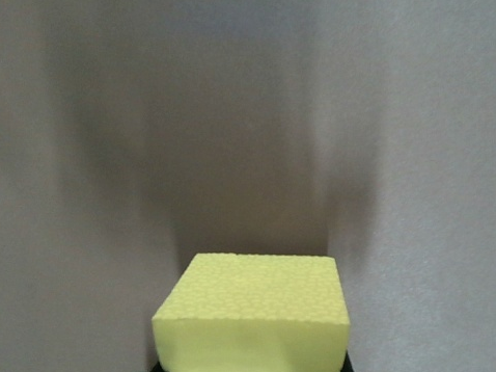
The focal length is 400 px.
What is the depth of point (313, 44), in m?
0.163
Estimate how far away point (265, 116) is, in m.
0.171
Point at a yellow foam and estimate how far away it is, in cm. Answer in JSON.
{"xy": [250, 328], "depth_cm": 11.7}
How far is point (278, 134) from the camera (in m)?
0.172
